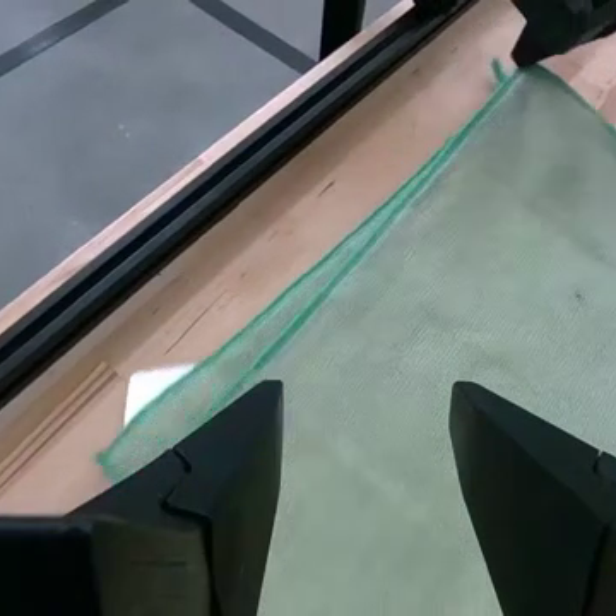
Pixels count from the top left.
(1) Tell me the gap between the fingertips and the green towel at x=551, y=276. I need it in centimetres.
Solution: My estimate: 23.7 cm.
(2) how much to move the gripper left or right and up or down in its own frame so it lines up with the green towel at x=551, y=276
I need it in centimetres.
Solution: Move 11.6 cm right and 3.1 cm down.
